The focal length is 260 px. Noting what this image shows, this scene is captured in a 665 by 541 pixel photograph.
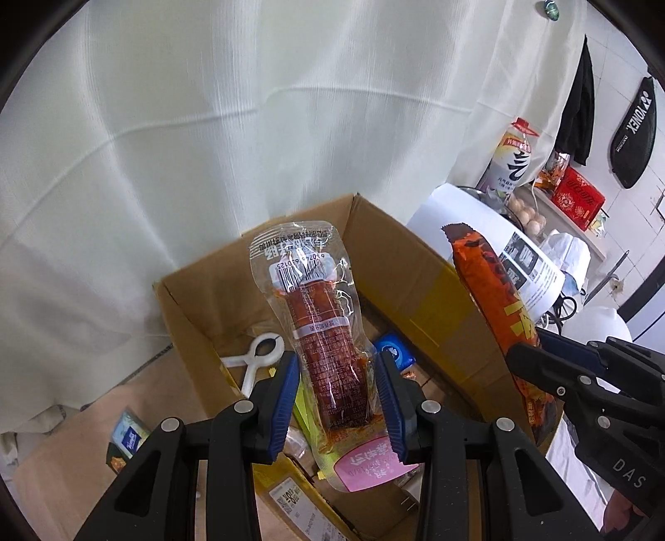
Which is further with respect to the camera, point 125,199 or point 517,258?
point 517,258

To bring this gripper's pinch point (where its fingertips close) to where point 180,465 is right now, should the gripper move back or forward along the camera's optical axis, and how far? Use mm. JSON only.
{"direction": "back", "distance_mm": 80}

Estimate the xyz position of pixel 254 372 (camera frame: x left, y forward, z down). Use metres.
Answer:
(0.092, 0.279, 0.097)

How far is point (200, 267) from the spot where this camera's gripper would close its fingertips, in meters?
0.17

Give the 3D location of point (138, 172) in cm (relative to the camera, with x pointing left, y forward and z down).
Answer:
(17.5, 16.2, -10.5)

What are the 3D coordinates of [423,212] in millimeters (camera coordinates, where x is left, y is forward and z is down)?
(-146, 382, -125)

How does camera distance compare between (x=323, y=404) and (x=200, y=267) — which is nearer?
(x=323, y=404)

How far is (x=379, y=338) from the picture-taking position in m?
0.32

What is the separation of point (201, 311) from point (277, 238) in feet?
0.57

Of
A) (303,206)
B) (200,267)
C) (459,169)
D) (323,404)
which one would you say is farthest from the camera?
(459,169)

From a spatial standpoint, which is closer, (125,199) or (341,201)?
(125,199)

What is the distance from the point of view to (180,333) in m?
0.19

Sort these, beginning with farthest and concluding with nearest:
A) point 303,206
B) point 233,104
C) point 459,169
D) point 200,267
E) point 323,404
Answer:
point 459,169 → point 303,206 → point 200,267 → point 233,104 → point 323,404

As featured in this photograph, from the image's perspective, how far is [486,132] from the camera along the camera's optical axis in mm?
371

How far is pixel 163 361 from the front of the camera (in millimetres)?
295

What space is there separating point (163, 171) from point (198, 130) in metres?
0.05

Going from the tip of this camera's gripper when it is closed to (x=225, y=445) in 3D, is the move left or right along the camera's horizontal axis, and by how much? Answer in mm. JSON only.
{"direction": "left", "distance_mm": 30}

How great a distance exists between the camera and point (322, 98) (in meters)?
0.20

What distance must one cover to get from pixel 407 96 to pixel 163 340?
1.537 ft

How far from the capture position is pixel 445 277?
236 mm

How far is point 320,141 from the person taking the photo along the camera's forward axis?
24.2 cm

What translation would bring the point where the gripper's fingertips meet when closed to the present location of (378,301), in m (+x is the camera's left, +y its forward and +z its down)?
(-0.060, 0.204, -0.019)

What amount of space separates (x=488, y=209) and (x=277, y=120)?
354 mm

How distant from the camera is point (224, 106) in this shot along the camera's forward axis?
0.16 meters

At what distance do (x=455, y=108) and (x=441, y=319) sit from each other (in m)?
0.31

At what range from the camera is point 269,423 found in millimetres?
72

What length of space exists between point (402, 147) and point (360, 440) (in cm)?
33.8
